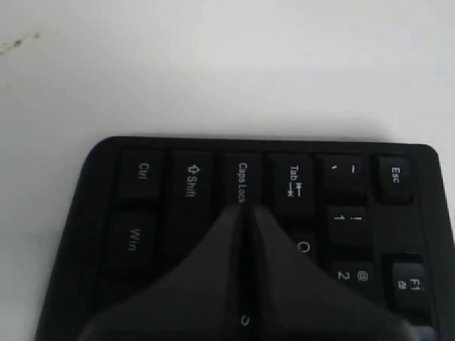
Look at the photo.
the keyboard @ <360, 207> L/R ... right
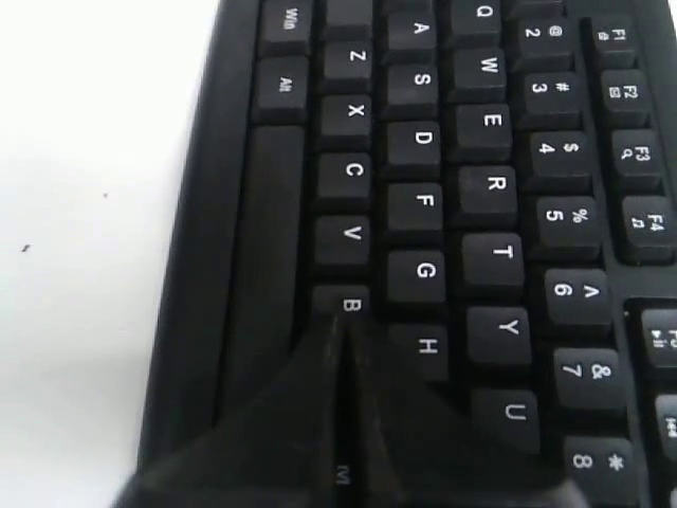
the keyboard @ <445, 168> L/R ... right
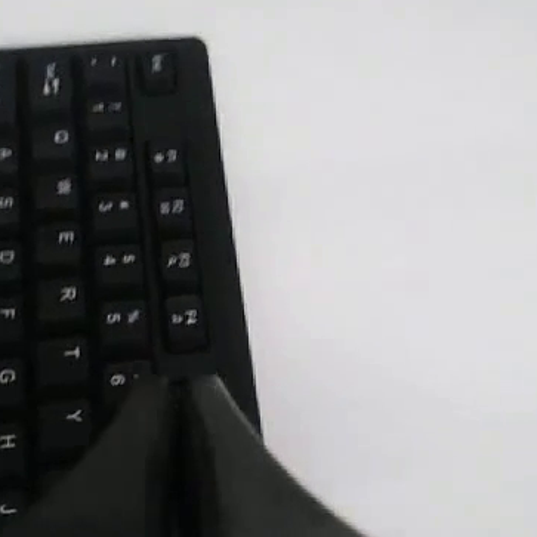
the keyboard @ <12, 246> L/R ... left
